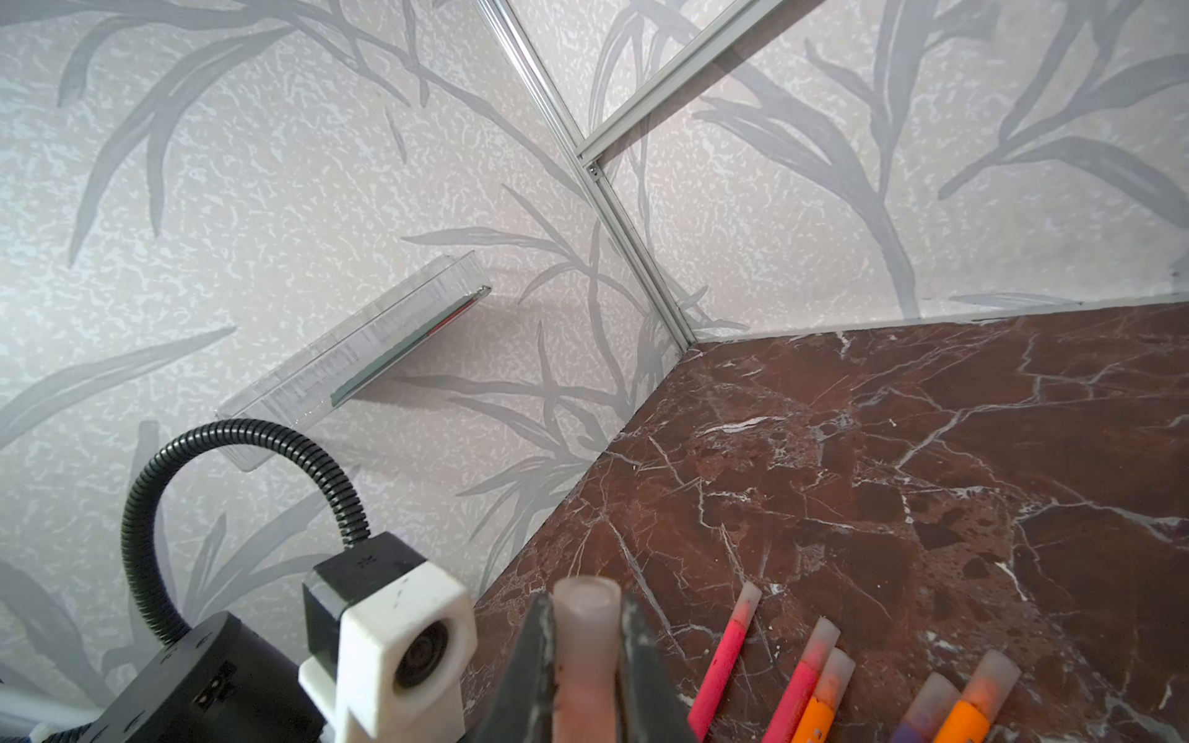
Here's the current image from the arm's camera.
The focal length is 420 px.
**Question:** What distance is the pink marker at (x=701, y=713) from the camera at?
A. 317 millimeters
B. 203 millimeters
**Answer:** A. 317 millimeters

